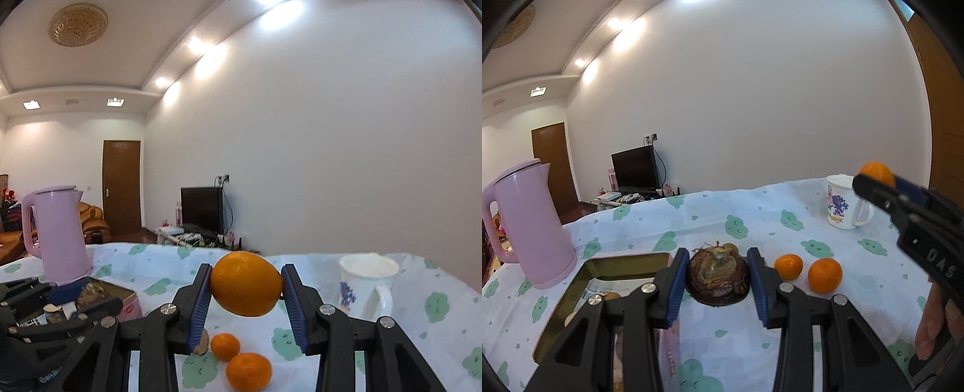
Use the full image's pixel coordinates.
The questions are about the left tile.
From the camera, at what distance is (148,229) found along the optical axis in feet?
12.89

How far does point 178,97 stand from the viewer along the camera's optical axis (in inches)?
112.15

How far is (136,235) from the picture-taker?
3.75 m

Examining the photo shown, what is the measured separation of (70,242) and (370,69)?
1.61 meters

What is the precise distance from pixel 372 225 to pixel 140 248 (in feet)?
3.78

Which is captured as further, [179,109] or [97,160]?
[97,160]

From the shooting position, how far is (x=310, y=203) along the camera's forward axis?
1332 mm

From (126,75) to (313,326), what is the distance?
387.6 centimetres

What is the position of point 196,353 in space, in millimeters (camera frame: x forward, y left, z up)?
(200, 58, -194)

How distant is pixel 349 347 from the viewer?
4.8 centimetres

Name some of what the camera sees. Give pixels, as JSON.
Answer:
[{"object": "small brown fruit", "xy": [203, 345]}, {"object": "tin", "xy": [127, 294]}]

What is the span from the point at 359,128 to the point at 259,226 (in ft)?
3.49

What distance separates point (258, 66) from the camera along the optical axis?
1644 mm

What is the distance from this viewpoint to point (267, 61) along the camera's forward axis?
1.56m

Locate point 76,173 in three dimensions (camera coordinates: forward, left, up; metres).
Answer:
(3.179, 3.290, 0.540)

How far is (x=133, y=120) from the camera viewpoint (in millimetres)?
4000

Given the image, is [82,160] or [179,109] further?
[82,160]

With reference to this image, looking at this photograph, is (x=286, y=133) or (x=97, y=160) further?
(x=97, y=160)
